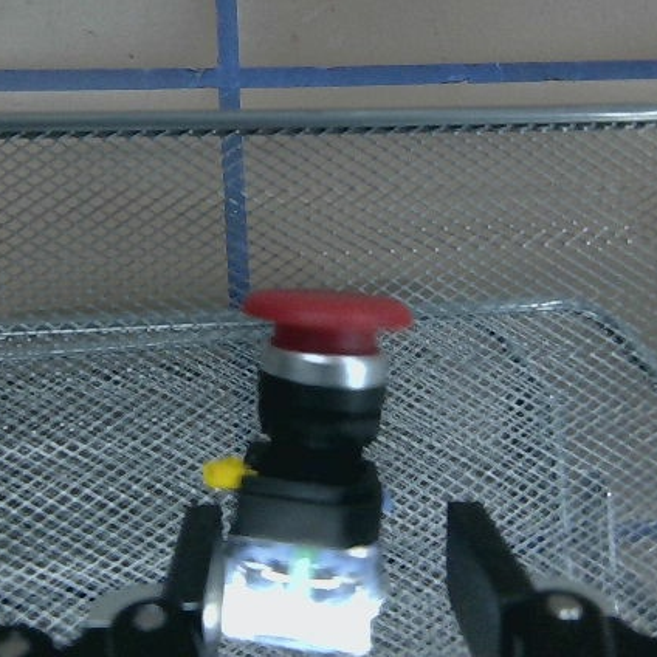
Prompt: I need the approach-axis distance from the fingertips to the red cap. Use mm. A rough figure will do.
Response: 67 mm

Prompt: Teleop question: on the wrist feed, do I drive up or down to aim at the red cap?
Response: up

